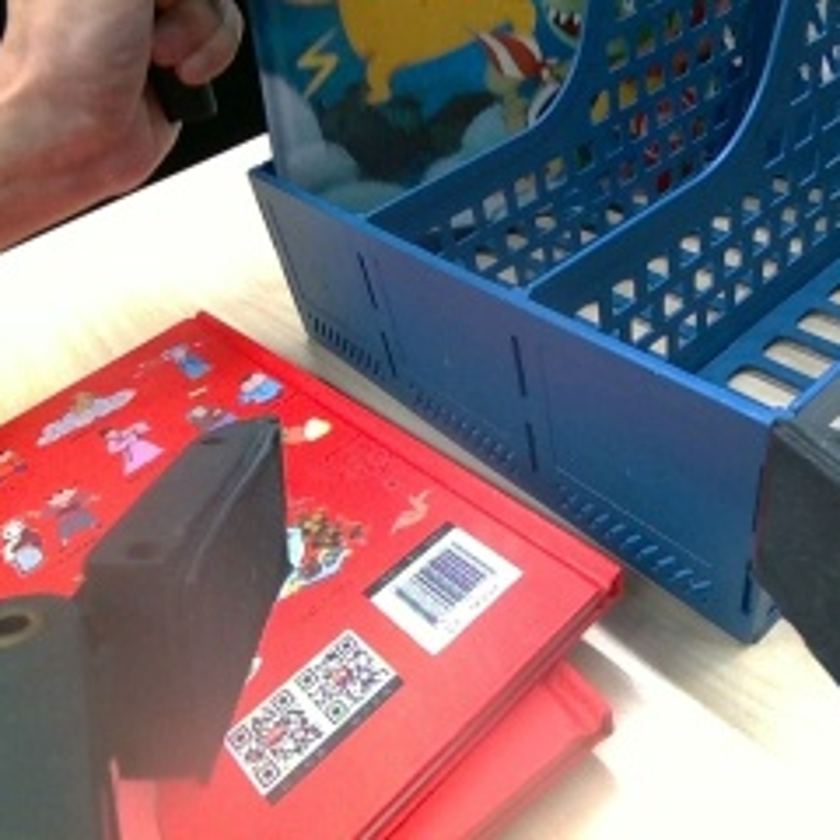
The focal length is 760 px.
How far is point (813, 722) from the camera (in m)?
0.202
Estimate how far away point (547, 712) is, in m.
0.188
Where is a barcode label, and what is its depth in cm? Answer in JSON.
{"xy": [456, 575], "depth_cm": 21.3}
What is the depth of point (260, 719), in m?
0.191
